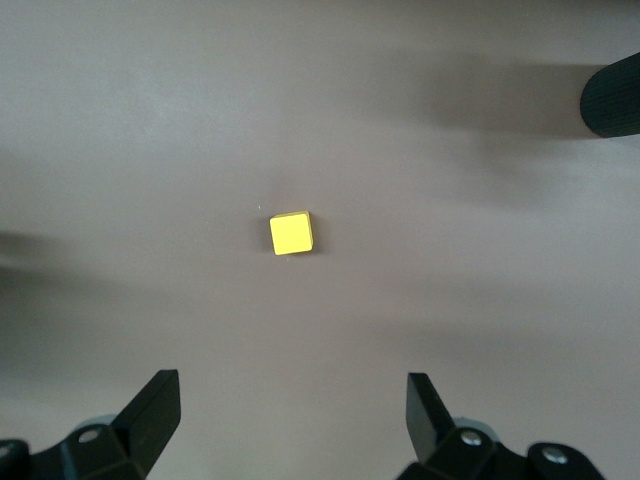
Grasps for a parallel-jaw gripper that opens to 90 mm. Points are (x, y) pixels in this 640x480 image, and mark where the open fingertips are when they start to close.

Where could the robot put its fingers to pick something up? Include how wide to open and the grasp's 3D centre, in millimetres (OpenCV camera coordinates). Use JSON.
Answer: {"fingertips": [[268, 234], [319, 227]], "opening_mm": 71, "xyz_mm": [-40, -15, 538]}

